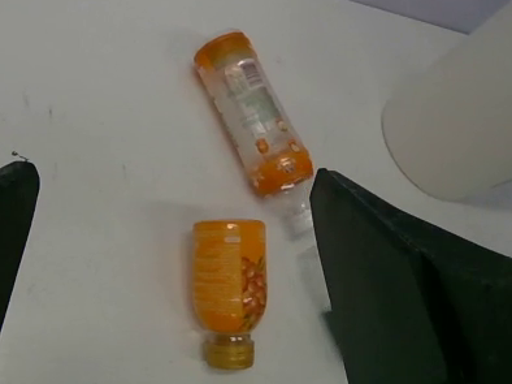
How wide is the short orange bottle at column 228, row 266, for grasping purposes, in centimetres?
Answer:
It's about 5.9 cm across.
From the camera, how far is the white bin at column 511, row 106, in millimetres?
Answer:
I'd estimate 507 mm.
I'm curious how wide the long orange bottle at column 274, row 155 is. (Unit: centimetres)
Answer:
5.8 cm
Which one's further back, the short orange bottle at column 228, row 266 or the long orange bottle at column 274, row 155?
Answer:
It would be the long orange bottle.
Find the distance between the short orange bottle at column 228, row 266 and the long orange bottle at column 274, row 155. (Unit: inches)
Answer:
Roughly 5.1 in in a straight line.
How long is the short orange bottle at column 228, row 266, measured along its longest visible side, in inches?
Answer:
Roughly 4.5 in at its longest.
